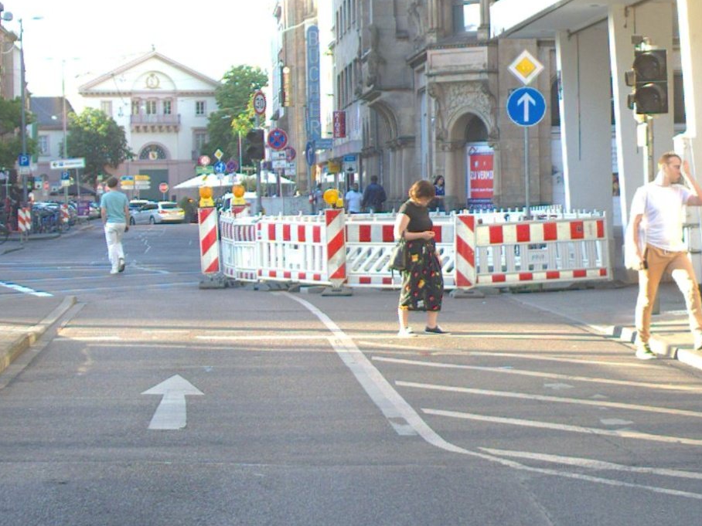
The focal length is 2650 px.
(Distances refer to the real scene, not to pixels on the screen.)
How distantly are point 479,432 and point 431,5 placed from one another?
5841 cm

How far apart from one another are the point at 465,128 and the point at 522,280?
31847 mm

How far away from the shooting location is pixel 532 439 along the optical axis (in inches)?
665

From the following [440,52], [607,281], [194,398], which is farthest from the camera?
[440,52]

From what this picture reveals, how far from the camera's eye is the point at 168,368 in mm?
22855

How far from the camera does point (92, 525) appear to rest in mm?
12275

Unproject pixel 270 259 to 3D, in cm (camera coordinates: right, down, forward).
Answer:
(-127, -6, 4186)

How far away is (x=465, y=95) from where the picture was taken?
6938cm

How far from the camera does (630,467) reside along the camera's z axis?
601 inches

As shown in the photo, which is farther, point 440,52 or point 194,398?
point 440,52

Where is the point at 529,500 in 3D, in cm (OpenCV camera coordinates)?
(91, 120, 1340)

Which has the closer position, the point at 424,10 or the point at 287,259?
the point at 287,259

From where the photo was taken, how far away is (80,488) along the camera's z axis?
13.8m

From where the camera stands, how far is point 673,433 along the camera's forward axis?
56.9 feet

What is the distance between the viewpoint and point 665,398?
795 inches

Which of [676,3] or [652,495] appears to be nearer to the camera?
[652,495]

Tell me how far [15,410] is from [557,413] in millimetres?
3777

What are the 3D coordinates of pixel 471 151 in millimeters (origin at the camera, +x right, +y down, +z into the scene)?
(3189, -2930, 69593)

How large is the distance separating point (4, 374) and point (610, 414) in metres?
4.94

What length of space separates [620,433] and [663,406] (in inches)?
81.4

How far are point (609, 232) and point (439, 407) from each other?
19.2 meters

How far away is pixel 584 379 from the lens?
2191 cm

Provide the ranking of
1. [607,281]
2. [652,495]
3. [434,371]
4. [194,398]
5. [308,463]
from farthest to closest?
1. [607,281]
2. [434,371]
3. [194,398]
4. [308,463]
5. [652,495]
